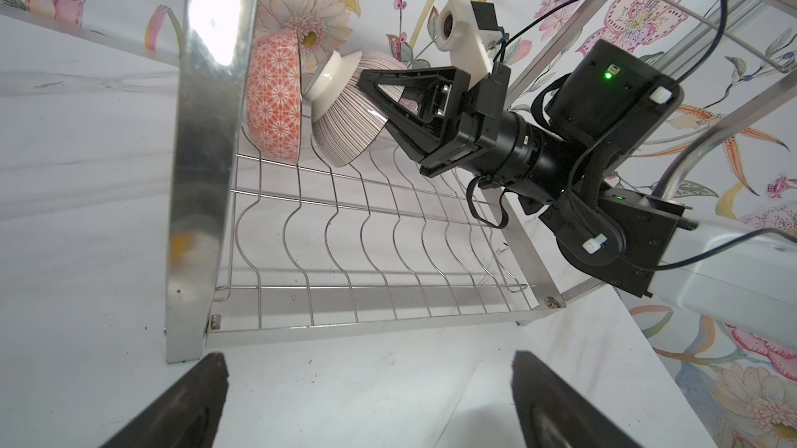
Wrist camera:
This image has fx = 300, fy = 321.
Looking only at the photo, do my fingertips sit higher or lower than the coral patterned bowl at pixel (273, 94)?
Lower
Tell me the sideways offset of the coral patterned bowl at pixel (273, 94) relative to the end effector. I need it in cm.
Left 7.8 centimetres
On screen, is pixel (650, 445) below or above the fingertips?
Below
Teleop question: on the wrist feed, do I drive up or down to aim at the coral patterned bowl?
Up
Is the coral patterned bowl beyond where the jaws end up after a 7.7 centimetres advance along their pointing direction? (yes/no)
Yes
